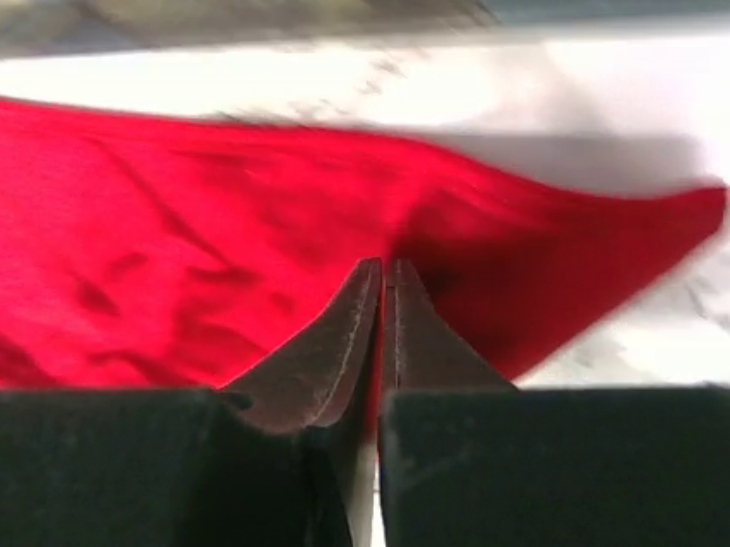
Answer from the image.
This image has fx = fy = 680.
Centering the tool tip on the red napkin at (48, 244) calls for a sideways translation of 106 millimetres to the left.
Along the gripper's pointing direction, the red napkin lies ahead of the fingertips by 39 millimetres.
